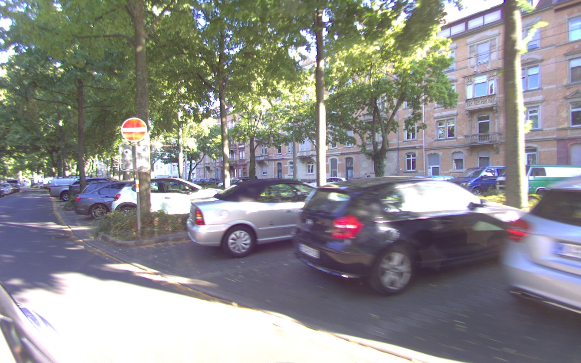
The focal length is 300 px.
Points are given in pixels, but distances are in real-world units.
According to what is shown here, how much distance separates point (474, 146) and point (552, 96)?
23.4 ft

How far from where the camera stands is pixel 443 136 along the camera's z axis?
33861mm

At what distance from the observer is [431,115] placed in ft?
112

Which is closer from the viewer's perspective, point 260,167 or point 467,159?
point 467,159

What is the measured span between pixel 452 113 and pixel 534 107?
6880 mm

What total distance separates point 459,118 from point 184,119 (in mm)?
28837

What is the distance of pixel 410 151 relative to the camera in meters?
36.1

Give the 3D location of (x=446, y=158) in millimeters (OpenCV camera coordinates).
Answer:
(17529, -2390, 33062)

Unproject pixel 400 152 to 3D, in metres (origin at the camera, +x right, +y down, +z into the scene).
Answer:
(14.01, -3.32, 37.09)

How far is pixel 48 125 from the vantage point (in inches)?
1100

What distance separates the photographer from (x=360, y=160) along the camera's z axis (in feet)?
136

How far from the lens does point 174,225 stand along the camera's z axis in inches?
301

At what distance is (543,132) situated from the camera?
26824 millimetres

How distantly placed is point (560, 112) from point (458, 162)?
9.17 meters

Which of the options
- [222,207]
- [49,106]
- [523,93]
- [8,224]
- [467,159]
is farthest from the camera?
[467,159]

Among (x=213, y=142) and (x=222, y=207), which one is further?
(x=213, y=142)

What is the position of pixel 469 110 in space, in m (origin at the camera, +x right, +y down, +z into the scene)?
(18.52, -6.85, 30.45)

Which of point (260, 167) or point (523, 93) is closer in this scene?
point (523, 93)

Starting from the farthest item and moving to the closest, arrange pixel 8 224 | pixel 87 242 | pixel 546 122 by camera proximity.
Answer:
pixel 546 122 > pixel 8 224 > pixel 87 242

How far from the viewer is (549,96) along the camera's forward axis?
2645cm

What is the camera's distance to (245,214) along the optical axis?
218 inches

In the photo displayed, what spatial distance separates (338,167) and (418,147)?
12.3 m

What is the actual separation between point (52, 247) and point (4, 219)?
29.3 feet
